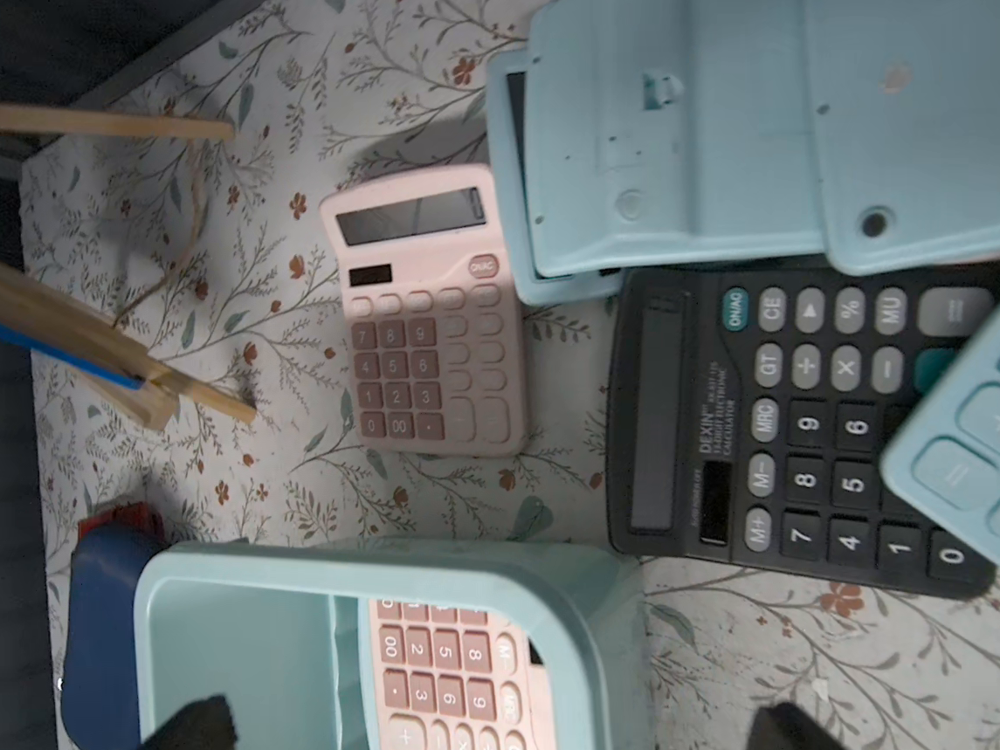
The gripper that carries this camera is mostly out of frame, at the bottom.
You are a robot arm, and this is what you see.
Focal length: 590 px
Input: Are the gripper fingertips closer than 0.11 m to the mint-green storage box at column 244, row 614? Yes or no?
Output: No
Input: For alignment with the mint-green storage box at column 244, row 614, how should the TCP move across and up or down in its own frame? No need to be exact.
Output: Go 0.13 m left and 0.13 m down.
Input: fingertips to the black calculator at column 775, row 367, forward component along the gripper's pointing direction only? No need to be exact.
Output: 0.16 m ahead.
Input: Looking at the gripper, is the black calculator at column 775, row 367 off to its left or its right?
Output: Hmm, right.
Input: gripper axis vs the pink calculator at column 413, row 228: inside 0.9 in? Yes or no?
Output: No
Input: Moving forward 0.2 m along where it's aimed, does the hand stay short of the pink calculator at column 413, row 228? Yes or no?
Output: Yes
